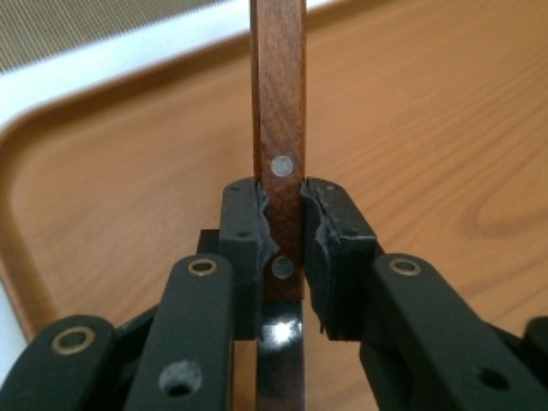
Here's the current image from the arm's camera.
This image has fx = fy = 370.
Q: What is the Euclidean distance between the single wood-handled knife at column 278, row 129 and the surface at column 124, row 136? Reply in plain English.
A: The 3D distance between the single wood-handled knife at column 278, row 129 and the surface at column 124, row 136 comes to 8.2cm.
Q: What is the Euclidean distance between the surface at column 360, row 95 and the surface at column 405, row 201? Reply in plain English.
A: The 3D distance between the surface at column 360, row 95 and the surface at column 405, row 201 comes to 5.5cm.
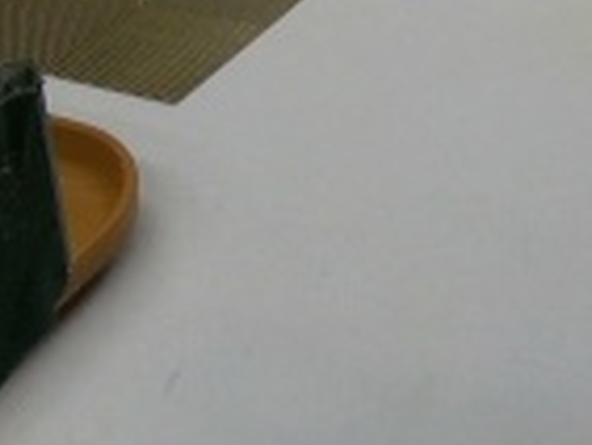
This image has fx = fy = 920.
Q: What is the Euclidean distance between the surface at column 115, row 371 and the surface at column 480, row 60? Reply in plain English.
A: The 3D distance between the surface at column 115, row 371 and the surface at column 480, row 60 comes to 14.5cm.
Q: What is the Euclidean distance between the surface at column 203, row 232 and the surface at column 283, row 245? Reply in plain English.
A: The 3D distance between the surface at column 203, row 232 and the surface at column 283, row 245 comes to 2.1cm.
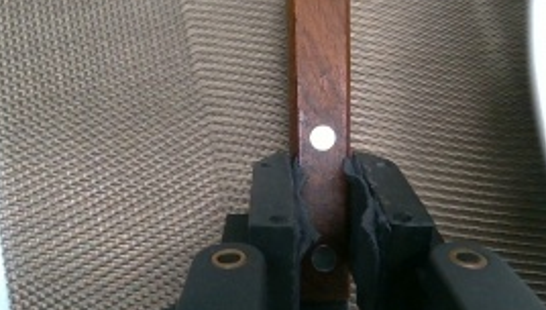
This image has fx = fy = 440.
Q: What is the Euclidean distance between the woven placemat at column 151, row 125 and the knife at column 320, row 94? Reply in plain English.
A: The 3D distance between the woven placemat at column 151, row 125 and the knife at column 320, row 94 comes to 5.2cm.
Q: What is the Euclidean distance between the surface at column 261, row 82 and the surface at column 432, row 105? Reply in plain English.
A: The 3D distance between the surface at column 261, row 82 and the surface at column 432, row 105 comes to 5.0cm.
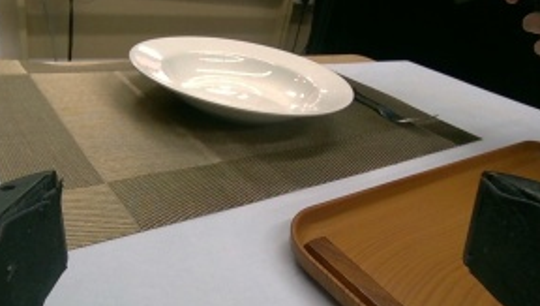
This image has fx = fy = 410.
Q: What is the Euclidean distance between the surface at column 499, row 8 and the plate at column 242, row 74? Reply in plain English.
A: The 3D distance between the surface at column 499, row 8 and the plate at column 242, row 74 comes to 98.4cm.
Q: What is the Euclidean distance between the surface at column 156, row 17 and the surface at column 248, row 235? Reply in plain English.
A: The 3D distance between the surface at column 156, row 17 and the surface at column 248, row 235 comes to 158.1cm.
